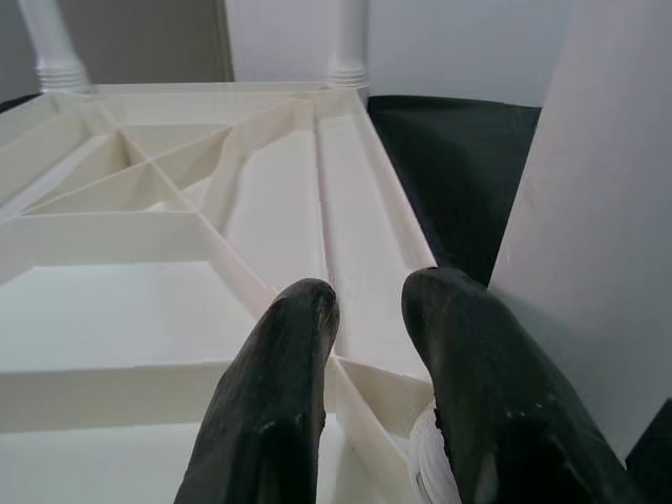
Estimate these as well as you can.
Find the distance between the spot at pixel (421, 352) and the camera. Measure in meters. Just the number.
0.088
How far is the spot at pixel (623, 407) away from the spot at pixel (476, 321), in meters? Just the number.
0.033
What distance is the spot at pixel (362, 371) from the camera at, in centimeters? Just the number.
11.7
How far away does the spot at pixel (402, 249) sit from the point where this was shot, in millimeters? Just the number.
193
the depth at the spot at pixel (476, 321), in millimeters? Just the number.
72
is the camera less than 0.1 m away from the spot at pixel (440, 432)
Yes
